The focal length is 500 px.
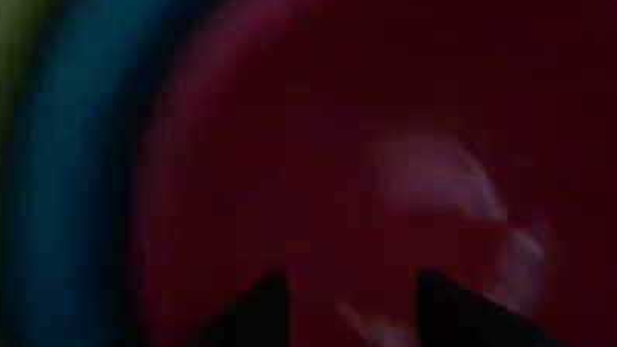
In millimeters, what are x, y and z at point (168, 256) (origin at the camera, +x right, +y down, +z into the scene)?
(-29, 18, 104)

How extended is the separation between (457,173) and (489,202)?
0.014 metres

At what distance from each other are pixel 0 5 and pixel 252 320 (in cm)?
12.0

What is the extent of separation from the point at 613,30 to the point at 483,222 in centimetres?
6.3

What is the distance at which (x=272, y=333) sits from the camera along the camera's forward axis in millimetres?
74

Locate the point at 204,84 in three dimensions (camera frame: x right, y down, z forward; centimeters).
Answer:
(-2.2, -1.8, 10.5)

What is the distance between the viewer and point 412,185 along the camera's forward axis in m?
0.151

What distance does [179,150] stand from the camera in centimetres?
10.5

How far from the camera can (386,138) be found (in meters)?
0.149

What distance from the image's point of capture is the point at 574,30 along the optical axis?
0.124 m

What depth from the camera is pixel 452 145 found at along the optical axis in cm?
15.3

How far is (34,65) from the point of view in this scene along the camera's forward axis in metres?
0.142

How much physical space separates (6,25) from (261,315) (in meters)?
0.116

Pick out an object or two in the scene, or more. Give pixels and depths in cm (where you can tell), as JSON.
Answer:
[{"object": "magenta-red bowl", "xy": [465, 198], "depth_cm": 15.4}, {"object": "red bowl", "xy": [349, 324]}]

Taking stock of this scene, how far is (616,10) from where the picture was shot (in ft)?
0.384
